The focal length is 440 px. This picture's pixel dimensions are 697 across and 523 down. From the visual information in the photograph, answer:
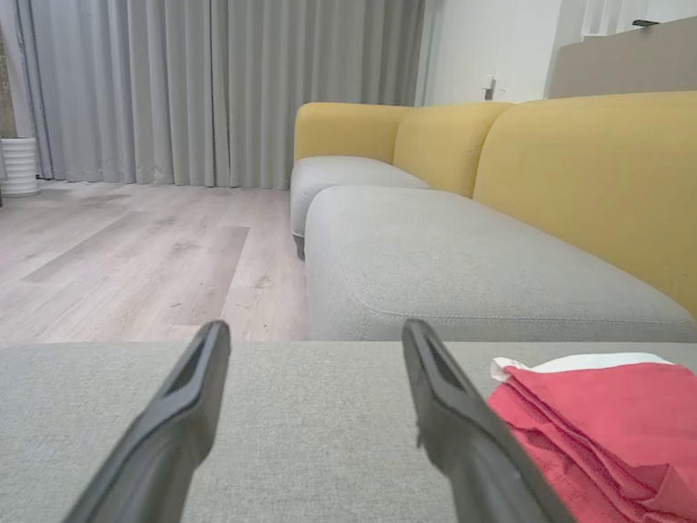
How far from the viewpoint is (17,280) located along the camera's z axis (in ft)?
4.607

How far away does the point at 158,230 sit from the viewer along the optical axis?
2.151 meters

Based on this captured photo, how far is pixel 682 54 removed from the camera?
1210 millimetres

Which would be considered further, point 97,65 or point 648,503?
point 97,65

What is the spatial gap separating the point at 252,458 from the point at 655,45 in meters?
1.559

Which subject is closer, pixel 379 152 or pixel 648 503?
pixel 648 503

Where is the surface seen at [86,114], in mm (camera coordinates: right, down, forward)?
(-1982, -1121, 3254)

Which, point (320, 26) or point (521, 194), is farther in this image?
point (320, 26)

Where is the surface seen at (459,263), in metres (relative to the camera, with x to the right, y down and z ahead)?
(0.179, 0.005, 0.737)

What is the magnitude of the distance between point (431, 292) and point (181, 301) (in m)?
0.972

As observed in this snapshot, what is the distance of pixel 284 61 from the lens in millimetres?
3385

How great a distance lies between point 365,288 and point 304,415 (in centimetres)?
38.1

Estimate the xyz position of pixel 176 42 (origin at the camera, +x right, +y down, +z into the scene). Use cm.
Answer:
(-125.6, -159.5, 323.3)

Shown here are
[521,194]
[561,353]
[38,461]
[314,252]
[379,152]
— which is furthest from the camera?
[379,152]

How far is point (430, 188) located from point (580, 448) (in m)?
1.727

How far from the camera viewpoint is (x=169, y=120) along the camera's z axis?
3368 mm

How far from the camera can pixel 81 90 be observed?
3210 millimetres

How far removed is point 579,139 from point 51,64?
11.730 feet

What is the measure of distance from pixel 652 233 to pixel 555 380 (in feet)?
2.373

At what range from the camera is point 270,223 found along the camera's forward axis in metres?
2.475

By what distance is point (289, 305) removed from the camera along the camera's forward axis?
4.636 feet

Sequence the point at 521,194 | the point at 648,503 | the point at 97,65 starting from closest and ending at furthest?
the point at 648,503
the point at 521,194
the point at 97,65

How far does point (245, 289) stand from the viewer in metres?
1.518
